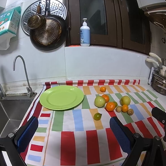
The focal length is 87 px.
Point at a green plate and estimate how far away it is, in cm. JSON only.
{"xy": [52, 105], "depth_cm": 37.8}
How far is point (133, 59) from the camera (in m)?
0.488
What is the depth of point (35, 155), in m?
0.180
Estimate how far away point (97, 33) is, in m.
0.476
